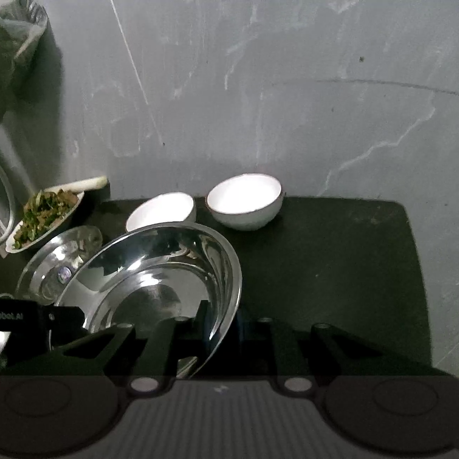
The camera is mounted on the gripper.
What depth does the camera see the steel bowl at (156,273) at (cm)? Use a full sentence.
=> Relative to the camera, the steel bowl at (156,273) sits at a depth of 20.5 cm.
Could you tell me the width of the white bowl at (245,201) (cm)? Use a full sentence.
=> The white bowl at (245,201) is approximately 7.4 cm in width.
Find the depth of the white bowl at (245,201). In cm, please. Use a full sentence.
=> The distance between the lens and the white bowl at (245,201) is 27.7 cm.
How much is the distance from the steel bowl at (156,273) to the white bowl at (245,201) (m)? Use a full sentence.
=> The Euclidean distance from the steel bowl at (156,273) to the white bowl at (245,201) measures 0.124 m.
